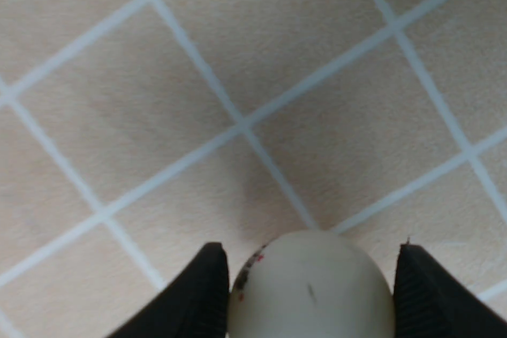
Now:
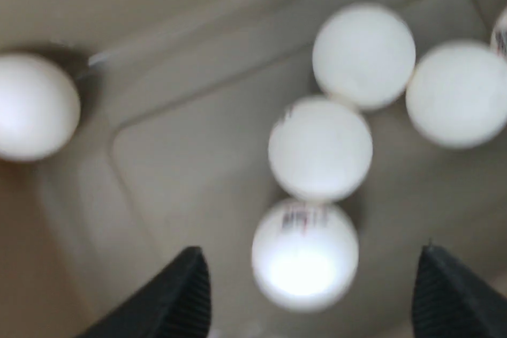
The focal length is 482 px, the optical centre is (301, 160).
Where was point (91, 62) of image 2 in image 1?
out of view
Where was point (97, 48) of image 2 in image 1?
out of view
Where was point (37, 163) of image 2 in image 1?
out of view
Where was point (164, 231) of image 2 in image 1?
out of view
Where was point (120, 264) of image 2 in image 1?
out of view
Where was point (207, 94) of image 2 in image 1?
out of view
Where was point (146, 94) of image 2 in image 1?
out of view
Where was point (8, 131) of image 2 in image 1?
out of view
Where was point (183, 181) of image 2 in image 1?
out of view
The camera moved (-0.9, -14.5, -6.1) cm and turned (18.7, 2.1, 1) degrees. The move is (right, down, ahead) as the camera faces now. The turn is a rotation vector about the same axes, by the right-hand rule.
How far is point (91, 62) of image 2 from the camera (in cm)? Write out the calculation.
Match in image 1: out of view, so can't triangulate
Depth ≈ 21.0 cm
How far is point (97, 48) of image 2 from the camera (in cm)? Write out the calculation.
Match in image 1: out of view, so can't triangulate
Depth ≈ 21.0 cm
